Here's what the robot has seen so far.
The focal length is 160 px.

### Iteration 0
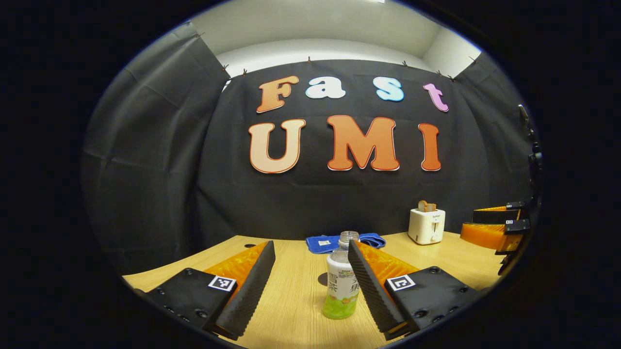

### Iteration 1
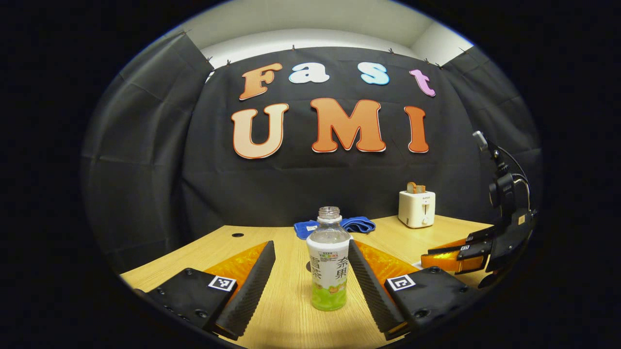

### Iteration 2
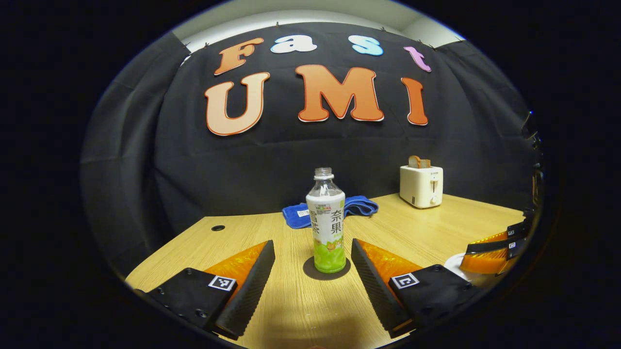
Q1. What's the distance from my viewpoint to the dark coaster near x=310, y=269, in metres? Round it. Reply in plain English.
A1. The dark coaster near x=310, y=269 sits 0.24m from the camera.

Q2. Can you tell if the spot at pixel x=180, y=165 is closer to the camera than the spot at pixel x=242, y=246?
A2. no

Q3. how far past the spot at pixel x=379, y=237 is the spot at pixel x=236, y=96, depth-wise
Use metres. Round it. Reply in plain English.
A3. The difference in camera distance, the spot at pixel x=236, y=96 minus the spot at pixel x=379, y=237, is 0.16m.

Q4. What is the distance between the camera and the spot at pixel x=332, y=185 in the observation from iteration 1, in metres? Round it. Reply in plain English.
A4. The estimated depth of the spot at pixel x=332, y=185 in the observation from iteration 1 from the camera is 0.68m.

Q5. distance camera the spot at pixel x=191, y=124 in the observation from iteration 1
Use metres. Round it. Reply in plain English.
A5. From the lens, the spot at pixel x=191, y=124 in the observation from iteration 1 is about 0.67m away.

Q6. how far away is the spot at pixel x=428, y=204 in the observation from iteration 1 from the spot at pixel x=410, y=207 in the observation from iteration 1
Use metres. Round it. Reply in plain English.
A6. Measured in 3D, the distance from the spot at pixel x=410, y=207 in the observation from iteration 1 to the spot at pixel x=428, y=204 in the observation from iteration 1 is 0.08m.

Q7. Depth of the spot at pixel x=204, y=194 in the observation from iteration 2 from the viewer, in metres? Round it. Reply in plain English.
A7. In camera coordinates, the spot at pixel x=204, y=194 in the observation from iteration 2 has a depth of 0.54m.

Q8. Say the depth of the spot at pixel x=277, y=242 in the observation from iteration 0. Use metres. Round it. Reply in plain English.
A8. The scene depth at the spot at pixel x=277, y=242 in the observation from iteration 0 is 0.64m.

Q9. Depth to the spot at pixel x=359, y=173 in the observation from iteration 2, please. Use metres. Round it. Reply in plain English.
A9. The spot at pixel x=359, y=173 in the observation from iteration 2 has a depth from the camera of 0.60m.

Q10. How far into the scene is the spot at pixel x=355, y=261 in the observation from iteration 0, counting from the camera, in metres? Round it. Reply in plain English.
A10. The estimated depth of the spot at pixel x=355, y=261 in the observation from iteration 0 from the camera is 0.11m.

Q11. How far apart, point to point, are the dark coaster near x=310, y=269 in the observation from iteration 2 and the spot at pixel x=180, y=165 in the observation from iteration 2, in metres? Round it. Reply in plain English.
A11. The straight-line distance between the dark coaster near x=310, y=269 in the observation from iteration 2 and the spot at pixel x=180, y=165 in the observation from iteration 2 is 0.67m.

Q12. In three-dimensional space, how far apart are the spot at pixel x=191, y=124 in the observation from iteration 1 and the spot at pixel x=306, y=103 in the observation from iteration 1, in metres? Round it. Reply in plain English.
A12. The straight-line distance between the spot at pixel x=191, y=124 in the observation from iteration 1 and the spot at pixel x=306, y=103 in the observation from iteration 1 is 0.69m.

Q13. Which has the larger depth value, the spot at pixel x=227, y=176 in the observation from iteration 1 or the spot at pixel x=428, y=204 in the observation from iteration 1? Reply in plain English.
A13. Of the spot at pixel x=227, y=176 in the observation from iteration 1 and the spot at pixel x=428, y=204 in the observation from iteration 1, the more remote from the camera is the spot at pixel x=227, y=176 in the observation from iteration 1.

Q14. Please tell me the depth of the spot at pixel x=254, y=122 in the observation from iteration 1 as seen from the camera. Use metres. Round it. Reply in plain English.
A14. The distance between the camera and the spot at pixel x=254, y=122 in the observation from iteration 1 comes out to 0.67m.

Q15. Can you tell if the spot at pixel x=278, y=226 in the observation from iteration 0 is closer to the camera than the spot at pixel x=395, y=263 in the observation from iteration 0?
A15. no

